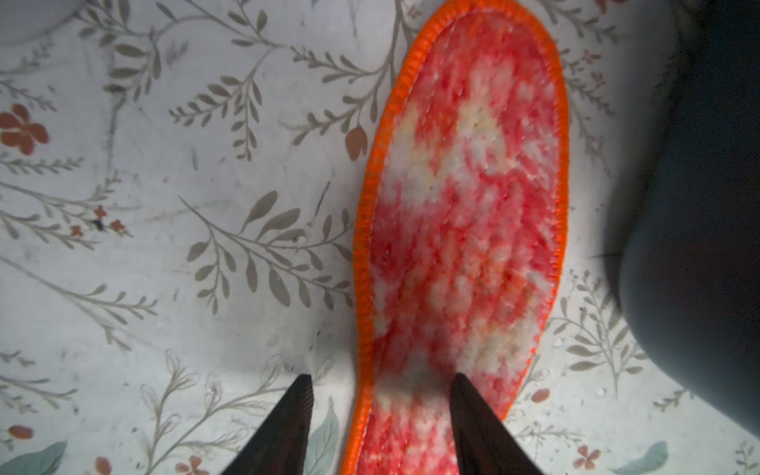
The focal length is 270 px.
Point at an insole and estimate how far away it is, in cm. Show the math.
Pixel: (463, 213)
Endpoints: (355, 233), (564, 246)
Size in the image = √((564 − 355)² + (246 − 233)²) = 209 px
True size ≈ 7.8 cm
Depth = focal length × true size ÷ size in the image = 270 × 7.8 ÷ 209 = 10.1 cm
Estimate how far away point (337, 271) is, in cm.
9.8
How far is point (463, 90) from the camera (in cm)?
8.9
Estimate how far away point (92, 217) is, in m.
0.089
